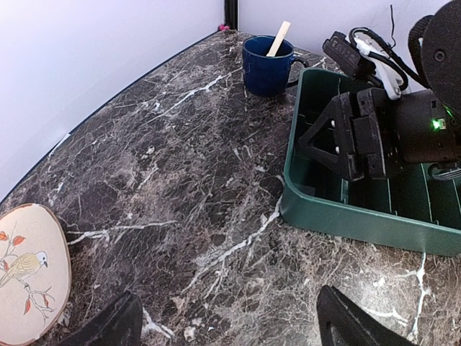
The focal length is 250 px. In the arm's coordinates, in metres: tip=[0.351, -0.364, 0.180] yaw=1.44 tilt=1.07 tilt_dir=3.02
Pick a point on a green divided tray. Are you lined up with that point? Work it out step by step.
Green divided tray: at (382, 215)
Going straight down, the gripper lands at: (232, 322)
Error right in the image ≈ 0.143 m
Error up in the image ≈ 0.072 m
Image right, in the arm's axes = (cos(yaw), sin(yaw)) = (cos(1.44), sin(1.44)) = (0.130, 0.991)
Image up, in the arm's axes = (-sin(yaw), cos(yaw)) = (-0.991, 0.130)
Move = error right × image right + error up × image up = 0.143 × (0.130, 0.991) + 0.072 × (-0.991, 0.130) = (-0.053, 0.151) m
Target = tip + move = (0.351, -0.364) + (-0.053, 0.151) = (0.298, -0.213) m
Length of the move = √((-0.053)² + 0.151²) = 0.160 m
Lined up (within 0.02 m)? 0.160 ≥ 0.02, so no
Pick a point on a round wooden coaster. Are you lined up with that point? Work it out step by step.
Round wooden coaster: at (34, 251)
Going straight down, the gripper lands at: (232, 322)
Error right in the image ≈ -0.264 m
Error up in the image ≈ 0.060 m
Image right, in the arm's axes = (cos(yaw), sin(yaw)) = (cos(1.44), sin(1.44)) = (0.130, 0.991)
Image up, in the arm's axes = (-sin(yaw), cos(yaw)) = (-0.991, 0.130)
Move = error right × image right + error up × image up = -0.264 × (0.130, 0.991) + 0.060 × (-0.991, 0.130) = (-0.094, -0.254) m
Target = tip + move = (0.351, -0.364) + (-0.094, -0.254) = (0.257, -0.618) m
Length of the move = √((-0.094)² + (-0.254)²) = 0.271 m
Lined up (within 0.02 m)? 0.271 ≥ 0.02, so no
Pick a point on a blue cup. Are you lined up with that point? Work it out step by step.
Blue cup: at (266, 75)
Going straight down, the gripper lands at: (232, 322)
Error right in the image ≈ 0.070 m
Error up in the image ≈ 0.351 m
Image right, in the arm's axes = (cos(yaw), sin(yaw)) = (cos(1.44), sin(1.44)) = (0.130, 0.991)
Image up, in the arm's axes = (-sin(yaw), cos(yaw)) = (-0.991, 0.130)
Move = error right × image right + error up × image up = 0.070 × (0.130, 0.991) + 0.351 × (-0.991, 0.130) = (-0.339, 0.115) m
Target = tip + move = (0.351, -0.364) + (-0.339, 0.115) = (0.012, -0.249) m
Length of the move = √((-0.339)² + 0.115²) = 0.358 m
Lined up (within 0.02 m)? 0.358 ≥ 0.02, so no
